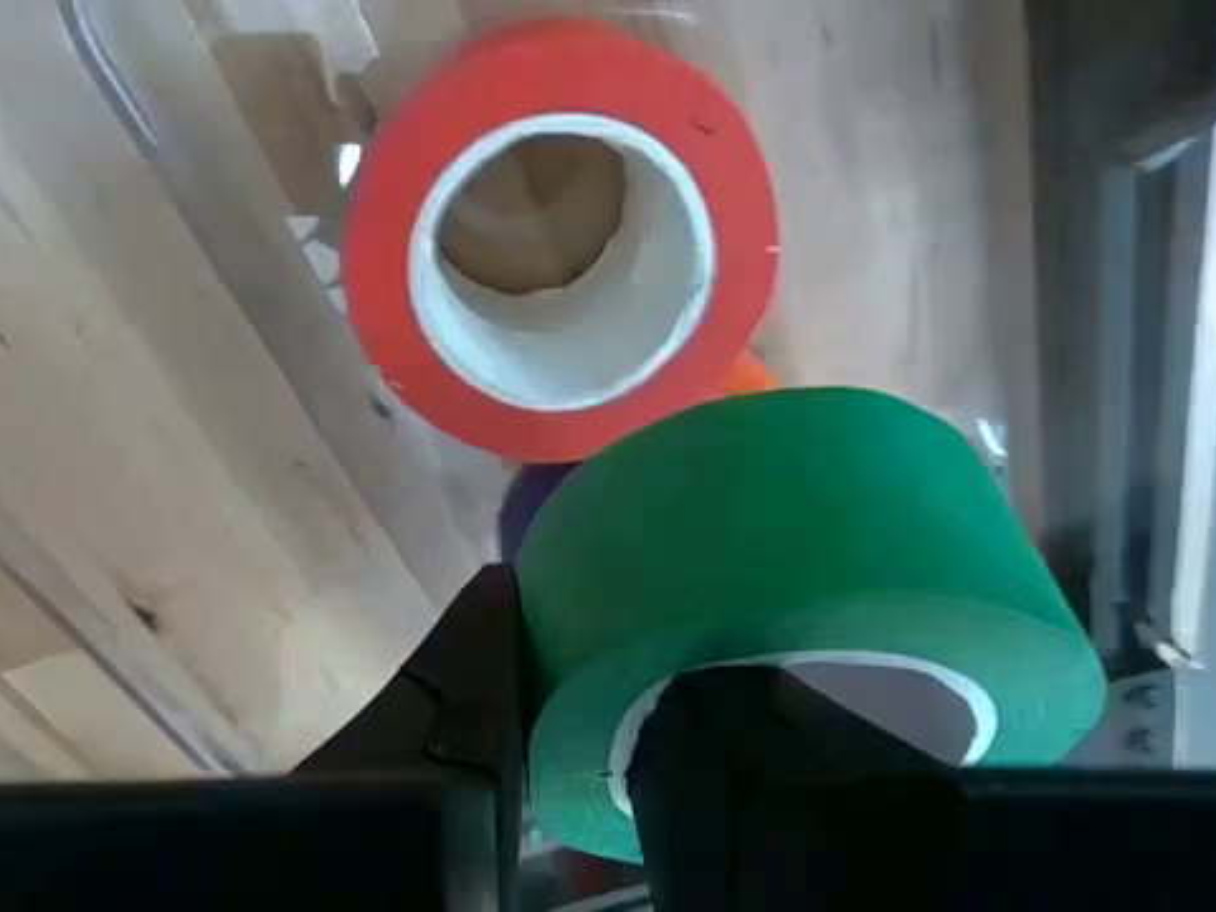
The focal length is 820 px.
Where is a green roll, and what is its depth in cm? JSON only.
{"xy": [789, 533], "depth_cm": 6.4}
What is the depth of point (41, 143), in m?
0.15
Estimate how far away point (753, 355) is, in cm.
17.8
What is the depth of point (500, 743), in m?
0.06
